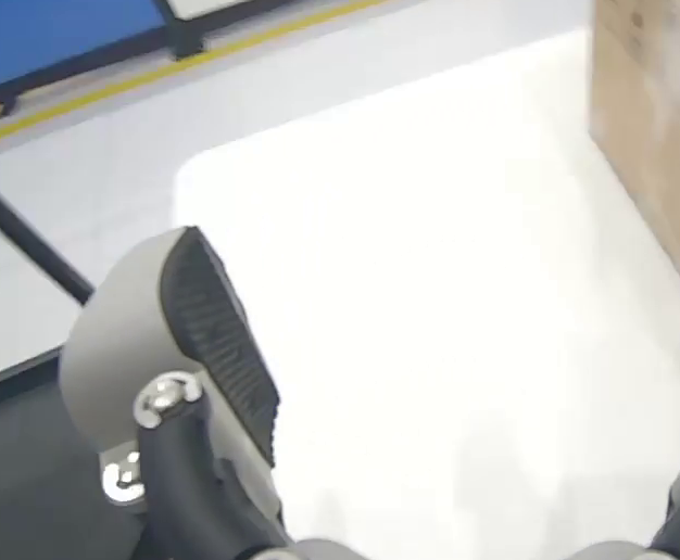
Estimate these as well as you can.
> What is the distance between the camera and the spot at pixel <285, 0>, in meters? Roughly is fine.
2.21 meters
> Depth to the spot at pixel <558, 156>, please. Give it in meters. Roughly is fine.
0.39 meters
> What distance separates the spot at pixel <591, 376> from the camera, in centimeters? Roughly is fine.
27 centimeters
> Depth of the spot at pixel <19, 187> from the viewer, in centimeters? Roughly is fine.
188 centimeters
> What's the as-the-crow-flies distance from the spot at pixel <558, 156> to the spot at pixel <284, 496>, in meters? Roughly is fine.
0.31 meters
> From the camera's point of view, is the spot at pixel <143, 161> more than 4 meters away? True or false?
false
